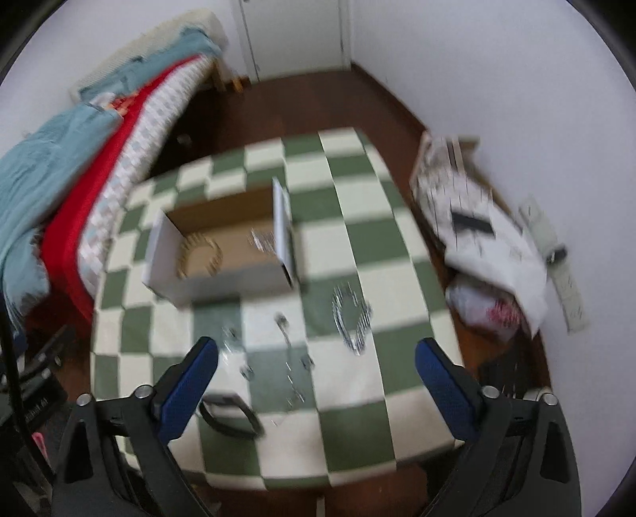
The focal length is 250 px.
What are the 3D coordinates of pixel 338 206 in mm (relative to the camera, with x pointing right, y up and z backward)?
(32, 96, -365)

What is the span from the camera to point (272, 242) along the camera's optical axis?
0.343 m

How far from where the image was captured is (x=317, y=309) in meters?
0.296

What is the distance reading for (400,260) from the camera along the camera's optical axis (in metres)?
0.318

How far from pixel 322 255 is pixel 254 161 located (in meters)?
0.255

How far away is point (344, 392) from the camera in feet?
0.821

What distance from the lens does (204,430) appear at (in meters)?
0.232

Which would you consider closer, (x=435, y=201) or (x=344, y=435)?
(x=344, y=435)

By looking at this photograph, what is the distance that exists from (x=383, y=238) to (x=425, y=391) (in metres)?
0.211

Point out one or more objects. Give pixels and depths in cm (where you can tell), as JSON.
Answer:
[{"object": "gold necklace", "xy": [199, 255]}, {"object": "thin chain", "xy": [290, 358]}, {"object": "green-and-white checkered table", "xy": [342, 223], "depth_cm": 35.1}, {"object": "white bag", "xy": [489, 255], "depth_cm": 54.6}, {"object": "open cardboard box", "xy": [226, 247], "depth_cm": 34.7}, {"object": "silver necklace", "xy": [351, 318]}]

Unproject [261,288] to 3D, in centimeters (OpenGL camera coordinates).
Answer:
(-6.9, -2.2, -29.7)

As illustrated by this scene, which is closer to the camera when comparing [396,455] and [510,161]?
[396,455]

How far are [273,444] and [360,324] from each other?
179mm

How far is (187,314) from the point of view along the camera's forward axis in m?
0.304

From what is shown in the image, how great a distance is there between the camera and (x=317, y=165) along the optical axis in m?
0.414

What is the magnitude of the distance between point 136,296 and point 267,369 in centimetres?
25.5

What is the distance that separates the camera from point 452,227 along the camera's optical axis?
634mm
